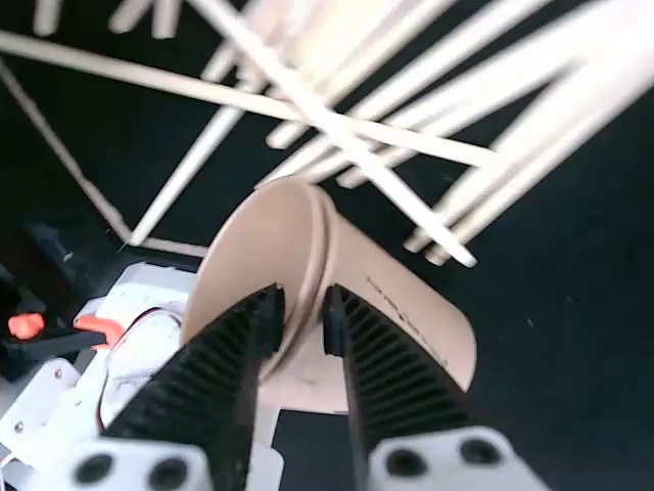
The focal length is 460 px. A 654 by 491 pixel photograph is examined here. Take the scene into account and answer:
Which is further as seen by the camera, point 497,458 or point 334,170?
point 334,170

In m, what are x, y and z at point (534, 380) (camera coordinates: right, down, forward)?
(0.104, 0.068, 0.226)

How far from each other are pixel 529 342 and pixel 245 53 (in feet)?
0.56

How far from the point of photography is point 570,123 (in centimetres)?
15.0

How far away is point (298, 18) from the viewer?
144mm

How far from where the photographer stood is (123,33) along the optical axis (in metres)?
0.16

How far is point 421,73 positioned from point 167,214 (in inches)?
4.61

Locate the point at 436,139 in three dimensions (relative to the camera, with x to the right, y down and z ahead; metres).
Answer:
(0.040, -0.034, 0.161)

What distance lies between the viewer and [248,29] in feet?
0.49

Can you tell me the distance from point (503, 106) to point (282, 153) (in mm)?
77

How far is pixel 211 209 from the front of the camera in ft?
0.63

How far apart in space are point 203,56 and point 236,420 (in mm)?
119

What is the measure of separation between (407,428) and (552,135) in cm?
11.4

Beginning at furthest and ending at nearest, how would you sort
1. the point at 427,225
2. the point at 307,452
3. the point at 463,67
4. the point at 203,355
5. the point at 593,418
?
the point at 307,452
the point at 593,418
the point at 427,225
the point at 463,67
the point at 203,355

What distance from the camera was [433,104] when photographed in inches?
6.06

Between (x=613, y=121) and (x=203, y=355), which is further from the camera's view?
(x=613, y=121)

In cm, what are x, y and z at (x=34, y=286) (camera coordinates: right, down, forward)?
(-14.5, 2.4, 23.5)

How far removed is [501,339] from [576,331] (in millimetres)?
31

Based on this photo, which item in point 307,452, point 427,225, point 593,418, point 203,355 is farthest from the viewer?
point 307,452

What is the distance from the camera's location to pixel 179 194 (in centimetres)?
19.1

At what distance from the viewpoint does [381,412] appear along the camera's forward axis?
9.0cm

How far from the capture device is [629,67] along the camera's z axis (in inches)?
5.39

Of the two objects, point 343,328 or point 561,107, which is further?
point 561,107
